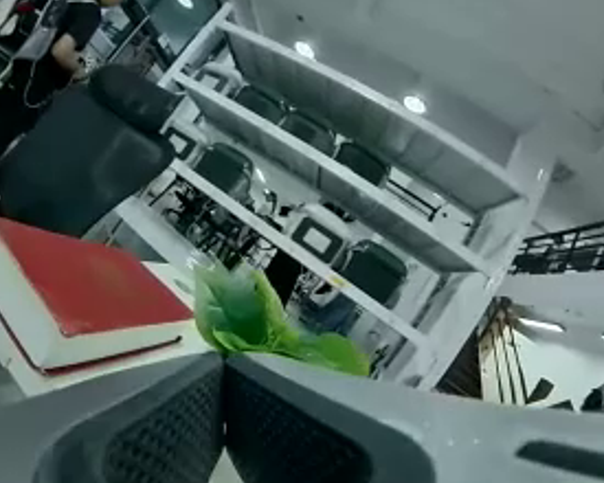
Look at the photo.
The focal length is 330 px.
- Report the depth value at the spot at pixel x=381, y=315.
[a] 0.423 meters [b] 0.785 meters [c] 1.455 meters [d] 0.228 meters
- [c] 1.455 meters
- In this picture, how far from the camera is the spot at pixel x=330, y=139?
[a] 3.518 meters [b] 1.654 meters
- [b] 1.654 meters
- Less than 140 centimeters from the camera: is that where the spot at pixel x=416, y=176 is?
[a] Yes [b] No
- [b] No
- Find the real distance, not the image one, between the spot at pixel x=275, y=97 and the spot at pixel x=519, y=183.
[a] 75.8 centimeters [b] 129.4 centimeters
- [b] 129.4 centimeters
